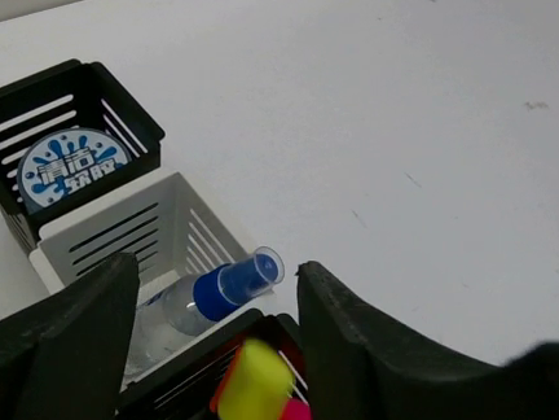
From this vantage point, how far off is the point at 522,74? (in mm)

523

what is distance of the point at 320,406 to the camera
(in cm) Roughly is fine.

11

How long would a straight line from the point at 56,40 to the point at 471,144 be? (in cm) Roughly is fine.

37

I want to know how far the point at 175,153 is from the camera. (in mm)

386

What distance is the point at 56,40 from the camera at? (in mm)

429

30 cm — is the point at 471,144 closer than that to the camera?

no

